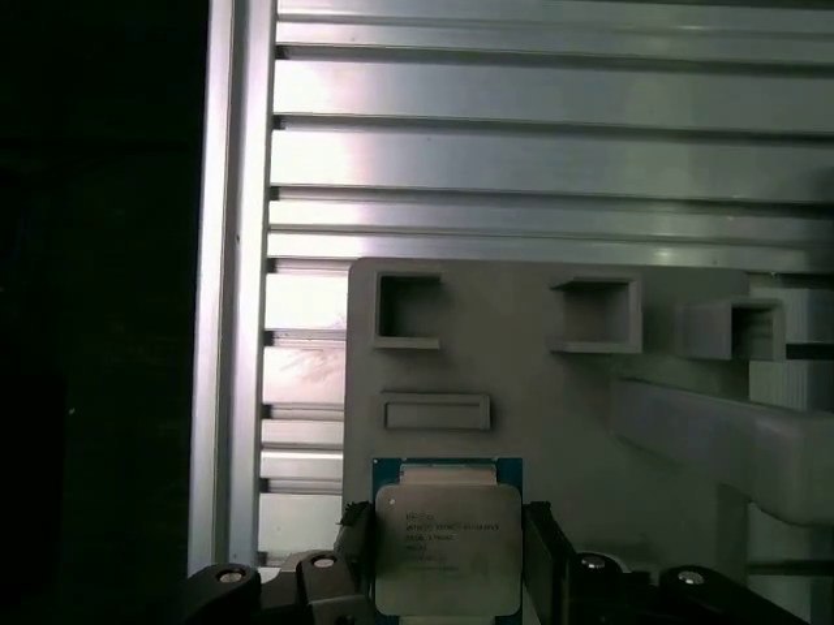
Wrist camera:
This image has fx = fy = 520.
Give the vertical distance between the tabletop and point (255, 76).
Its height is 0.000m.
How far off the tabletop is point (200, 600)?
Its height is 0.183m.
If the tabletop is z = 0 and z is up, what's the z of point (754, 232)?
Its height is 0.000m.
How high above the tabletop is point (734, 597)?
It's 0.179m up.
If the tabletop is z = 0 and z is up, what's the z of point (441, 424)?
It's 0.015m up.
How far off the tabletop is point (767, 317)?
It's 0.038m up.
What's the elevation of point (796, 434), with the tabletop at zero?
Its height is 0.141m.
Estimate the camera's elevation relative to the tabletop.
The camera is at 0.280m.
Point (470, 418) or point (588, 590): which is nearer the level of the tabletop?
It's point (470, 418).
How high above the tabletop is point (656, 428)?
Its height is 0.051m.
